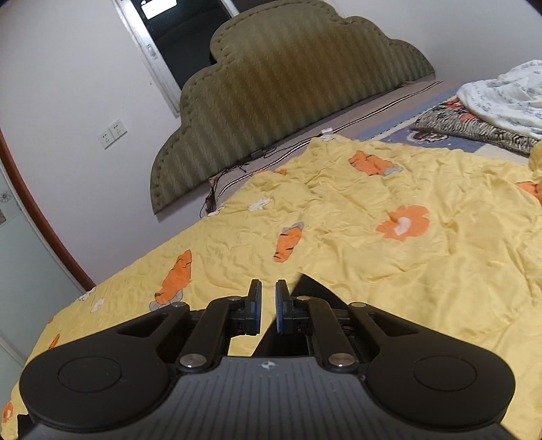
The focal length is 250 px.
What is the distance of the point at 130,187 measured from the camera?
123.0 cm

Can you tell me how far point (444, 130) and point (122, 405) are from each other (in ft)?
2.635

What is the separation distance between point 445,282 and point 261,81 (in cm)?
126.5

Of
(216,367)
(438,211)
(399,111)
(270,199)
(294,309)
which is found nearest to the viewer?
(216,367)

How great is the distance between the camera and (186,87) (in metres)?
1.079

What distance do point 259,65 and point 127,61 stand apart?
0.748m

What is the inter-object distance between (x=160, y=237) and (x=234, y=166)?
587 mm

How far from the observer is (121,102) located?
1071 millimetres

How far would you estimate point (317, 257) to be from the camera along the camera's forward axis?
0.348 meters

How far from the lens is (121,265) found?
134.9 cm

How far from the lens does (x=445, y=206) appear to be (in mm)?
312

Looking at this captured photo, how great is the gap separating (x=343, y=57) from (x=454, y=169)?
1.233 meters

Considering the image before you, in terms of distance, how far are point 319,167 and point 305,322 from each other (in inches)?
24.51

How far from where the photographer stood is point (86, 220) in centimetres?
121.5

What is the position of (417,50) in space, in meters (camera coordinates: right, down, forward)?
(1.062, -1.316, 1.265)

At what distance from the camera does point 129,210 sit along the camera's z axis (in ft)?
4.154

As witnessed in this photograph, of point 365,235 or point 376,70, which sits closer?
point 365,235

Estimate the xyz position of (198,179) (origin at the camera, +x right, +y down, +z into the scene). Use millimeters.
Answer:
(-383, -265, 1264)

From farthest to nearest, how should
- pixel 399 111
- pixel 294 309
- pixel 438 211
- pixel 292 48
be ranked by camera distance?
pixel 292 48
pixel 399 111
pixel 438 211
pixel 294 309

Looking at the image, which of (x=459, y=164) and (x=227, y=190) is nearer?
(x=459, y=164)

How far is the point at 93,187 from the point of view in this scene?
1173mm

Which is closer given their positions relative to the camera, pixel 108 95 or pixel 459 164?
pixel 459 164

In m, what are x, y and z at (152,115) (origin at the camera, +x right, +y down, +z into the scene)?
(-0.635, -0.609, 1.141)
